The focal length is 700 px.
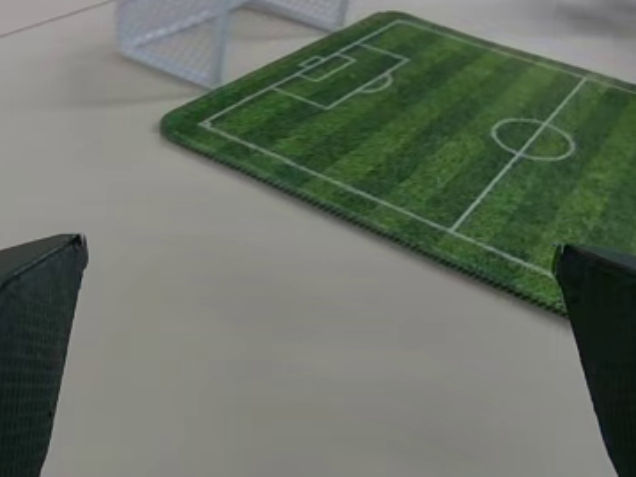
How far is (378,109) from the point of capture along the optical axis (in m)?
0.290

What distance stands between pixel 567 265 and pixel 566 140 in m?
0.195

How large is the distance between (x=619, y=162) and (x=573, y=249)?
0.191 metres

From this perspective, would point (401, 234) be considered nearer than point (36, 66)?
Yes

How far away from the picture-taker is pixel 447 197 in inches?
9.43

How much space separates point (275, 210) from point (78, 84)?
0.117m

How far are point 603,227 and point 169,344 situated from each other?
0.148 metres

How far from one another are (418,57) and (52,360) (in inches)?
11.29

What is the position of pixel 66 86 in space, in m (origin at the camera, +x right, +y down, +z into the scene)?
(-0.104, -0.063, 0.280)

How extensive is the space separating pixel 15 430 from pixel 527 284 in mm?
163

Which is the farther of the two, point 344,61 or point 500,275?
point 344,61

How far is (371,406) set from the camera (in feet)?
0.538

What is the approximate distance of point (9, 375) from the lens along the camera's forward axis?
2.83 inches

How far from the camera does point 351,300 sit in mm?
194

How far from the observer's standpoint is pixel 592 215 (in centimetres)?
24.1

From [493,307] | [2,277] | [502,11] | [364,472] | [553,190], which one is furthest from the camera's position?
[502,11]

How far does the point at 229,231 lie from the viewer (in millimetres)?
214

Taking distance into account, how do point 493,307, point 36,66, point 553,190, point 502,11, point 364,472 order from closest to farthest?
point 364,472 → point 493,307 → point 553,190 → point 36,66 → point 502,11

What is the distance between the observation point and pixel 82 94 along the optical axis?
0.276 m

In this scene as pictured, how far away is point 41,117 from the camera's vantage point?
257 millimetres

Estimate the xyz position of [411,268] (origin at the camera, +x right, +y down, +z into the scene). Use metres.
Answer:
(0.027, 0.009, 0.210)

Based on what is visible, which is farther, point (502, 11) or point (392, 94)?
point (502, 11)

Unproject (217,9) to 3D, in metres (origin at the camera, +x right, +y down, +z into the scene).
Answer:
(-0.039, -0.089, 0.266)
